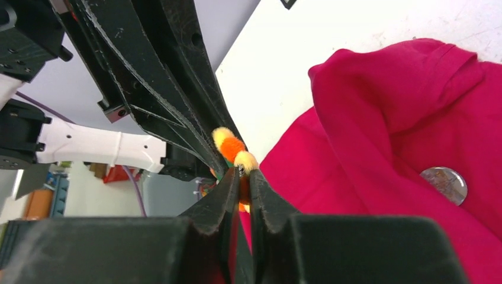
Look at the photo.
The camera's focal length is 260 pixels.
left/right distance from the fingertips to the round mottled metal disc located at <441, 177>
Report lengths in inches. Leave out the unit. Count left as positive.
-7.9
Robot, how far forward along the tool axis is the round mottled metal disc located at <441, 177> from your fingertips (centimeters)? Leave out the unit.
5.7
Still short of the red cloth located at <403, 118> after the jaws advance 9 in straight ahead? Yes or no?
No.
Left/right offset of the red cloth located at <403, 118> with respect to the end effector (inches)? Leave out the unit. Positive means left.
-6.3
